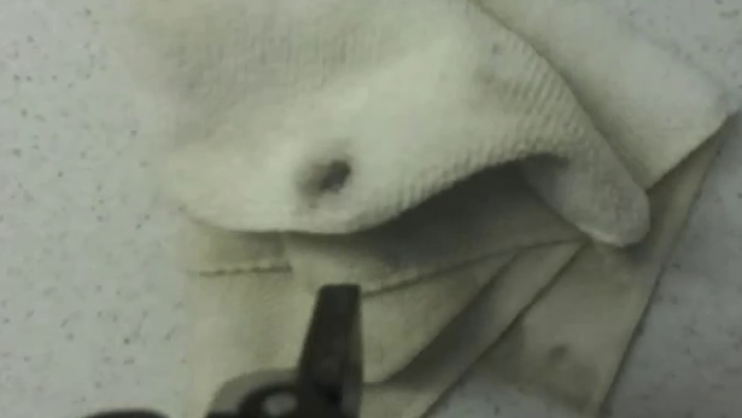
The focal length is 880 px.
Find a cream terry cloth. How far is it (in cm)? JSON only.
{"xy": [444, 147], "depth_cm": 17.7}
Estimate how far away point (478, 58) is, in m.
0.188
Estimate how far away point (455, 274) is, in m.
0.236
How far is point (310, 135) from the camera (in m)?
0.195
